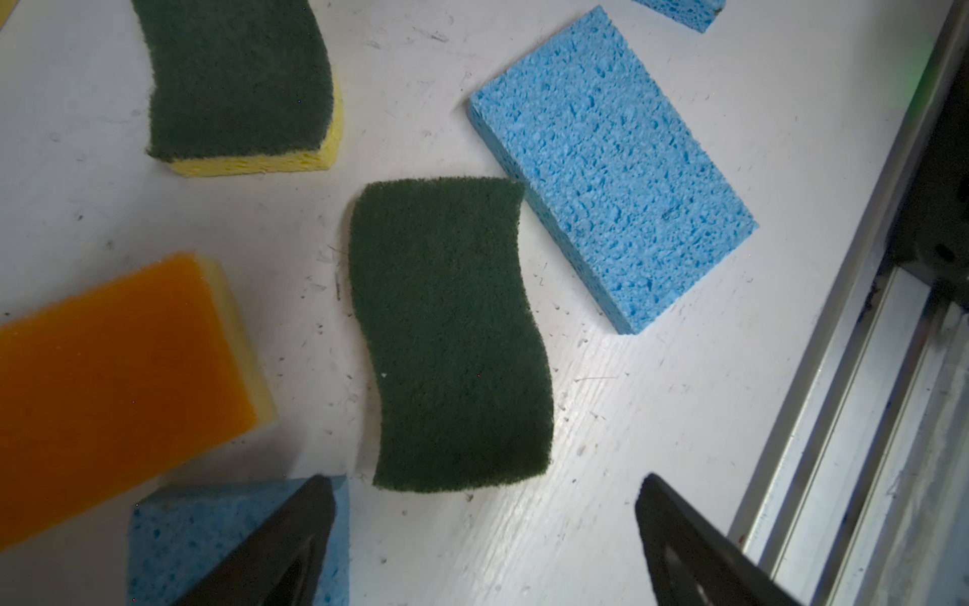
**If the picture were gradually cropped from its left side, which of the dark green sponge at x=452, y=335 or the blue sponge at x=641, y=211 would survive longer?**
the blue sponge

**If a rail moved the gripper sideways until it reached the orange sponge at x=132, y=384, would it carry the gripper left or right in the camera image?**
left

**With a barrier placed midway between the dark green sponge at x=452, y=335 and the blue sponge at x=641, y=211, which side of it in the image, right or left, would the arm reach to grab the blue sponge at x=641, y=211?**
right

